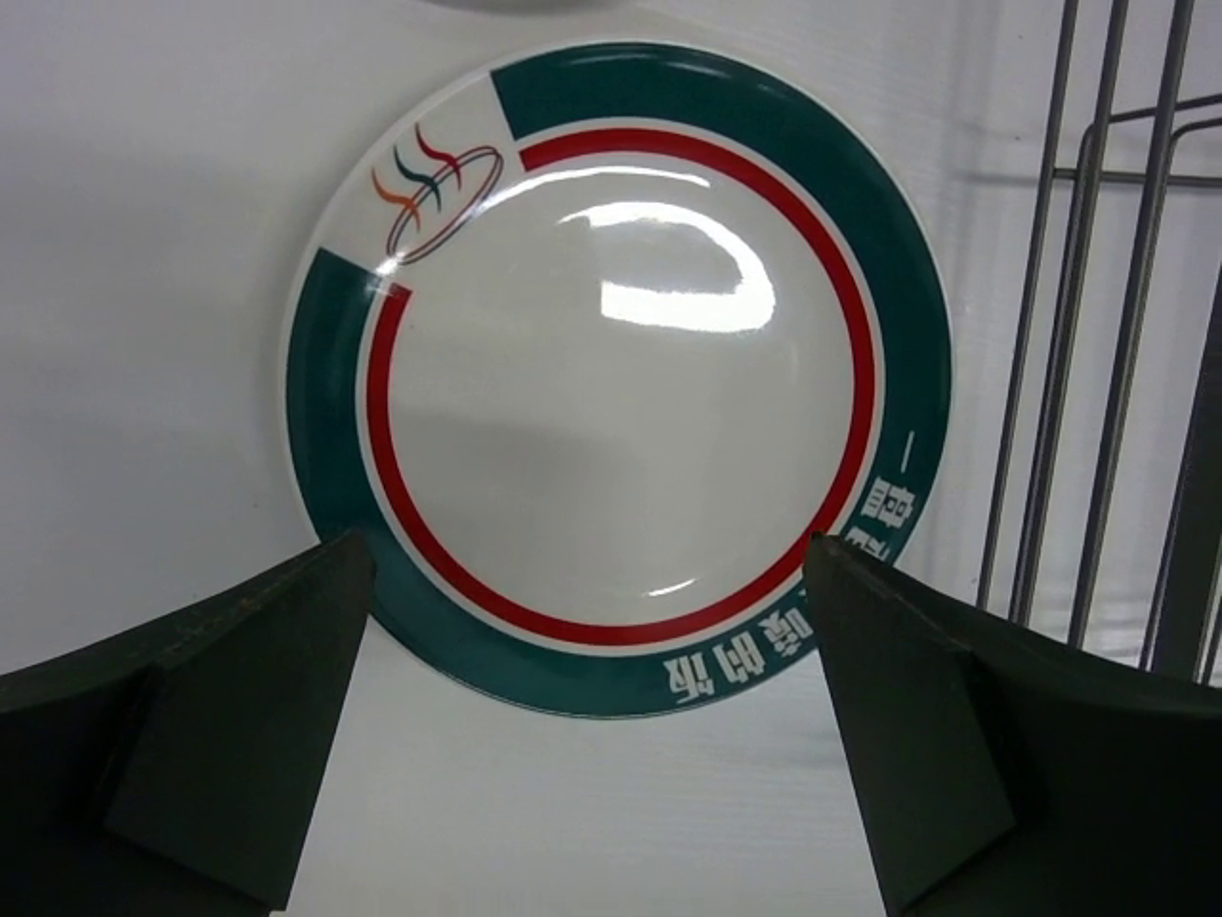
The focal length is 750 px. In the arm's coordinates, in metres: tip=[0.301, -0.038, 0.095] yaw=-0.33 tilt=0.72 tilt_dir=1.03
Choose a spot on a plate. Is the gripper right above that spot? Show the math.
Plate: at (617, 339)
Where the gripper would land: (543, 474)
Offset right in the picture ≈ 0.023 m
Offset up in the picture ≈ 0.041 m
Picture right, in the arm's axes = (cos(yaw), sin(yaw)) = (cos(-0.33), sin(-0.33)) = (0.946, -0.324)
Picture up, in the arm's axes = (-sin(yaw), cos(yaw)) = (0.324, 0.946)
Move = offset right * picture right + offset up * picture up = 0.023 * (0.946, -0.324) + 0.041 * (0.324, 0.946) = (0.035, 0.031) m
Goal = tip + move = (0.301, -0.038) + (0.035, 0.031) = (0.336, -0.007) m
Length of the move = sqrt(0.035^2 + 0.031^2) = 0.047 m
Lined up (within 0.02 m)? 0.047 >= 0.02, so no
